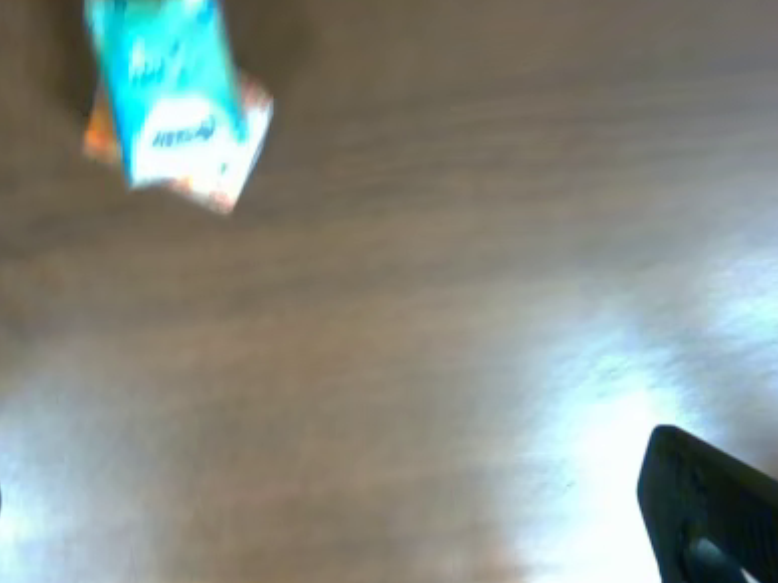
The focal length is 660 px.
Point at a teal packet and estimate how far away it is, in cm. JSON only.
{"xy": [153, 21], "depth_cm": 26.2}
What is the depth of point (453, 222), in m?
0.34
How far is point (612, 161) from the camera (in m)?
0.34
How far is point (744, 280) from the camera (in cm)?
36.1
